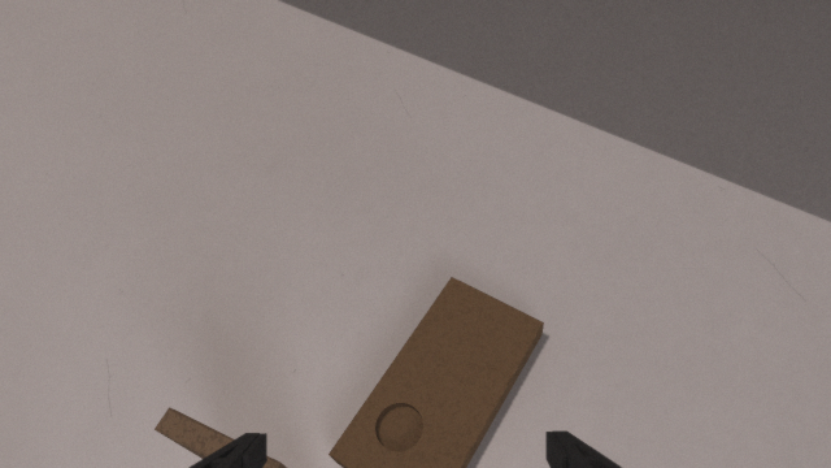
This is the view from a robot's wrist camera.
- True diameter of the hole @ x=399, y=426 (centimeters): 2.0
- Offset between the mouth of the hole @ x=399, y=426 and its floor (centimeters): 0.4
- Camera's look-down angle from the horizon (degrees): 54
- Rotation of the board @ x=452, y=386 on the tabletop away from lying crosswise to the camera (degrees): 57
